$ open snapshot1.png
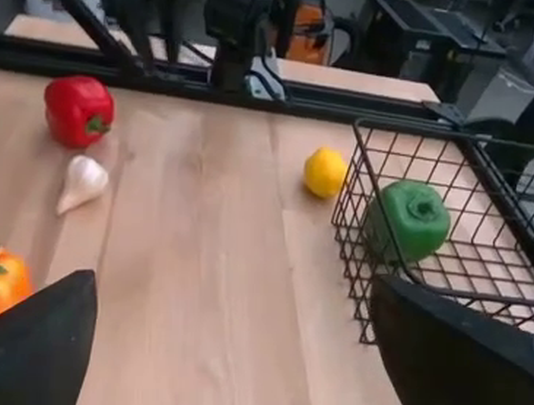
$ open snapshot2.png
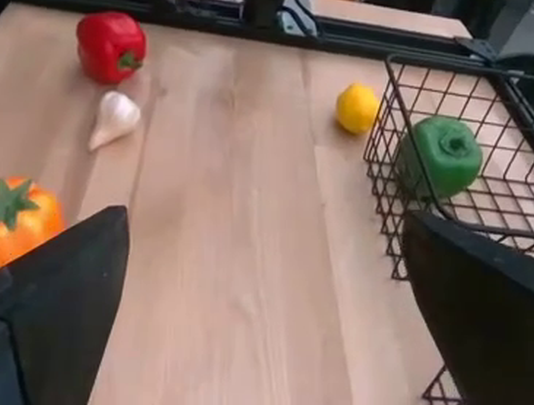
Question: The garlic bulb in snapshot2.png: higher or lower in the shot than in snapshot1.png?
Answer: higher

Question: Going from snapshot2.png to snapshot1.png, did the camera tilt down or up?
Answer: up

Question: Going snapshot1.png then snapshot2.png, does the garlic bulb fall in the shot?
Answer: no

